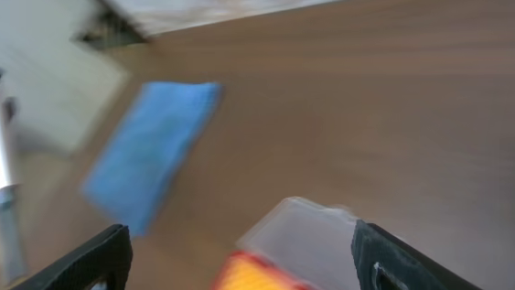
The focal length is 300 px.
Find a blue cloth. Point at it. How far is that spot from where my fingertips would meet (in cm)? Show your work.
Where the fingertips would meet: at (243, 227), depth ≈ 9.9 cm
Blue cloth: at (162, 125), depth ≈ 64.1 cm
Forward = object depth - fingertip depth = 64.1 - 9.9 = 54.2 cm
Right of the fingertips ≈ -17.1 cm
Down from the fingertips ≈ -5.1 cm
Total distance = sqrt(forward^2 + right^2 + down^2) = sqrt(54.2^2 + (-17.1)^2 + (-5.1)^2) = 57.1 cm
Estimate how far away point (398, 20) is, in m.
0.398
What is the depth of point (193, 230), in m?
0.439
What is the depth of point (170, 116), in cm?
63.8
